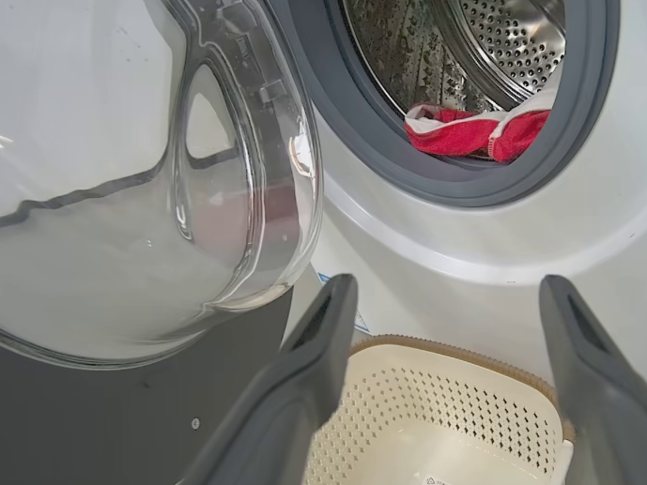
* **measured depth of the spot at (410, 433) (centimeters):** 59.2
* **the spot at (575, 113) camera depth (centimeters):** 28.4
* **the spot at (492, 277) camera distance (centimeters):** 44.1
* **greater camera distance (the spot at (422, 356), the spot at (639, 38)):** spot at (422, 356)
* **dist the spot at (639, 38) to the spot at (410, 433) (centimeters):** 52.0
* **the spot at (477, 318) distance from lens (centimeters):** 49.5
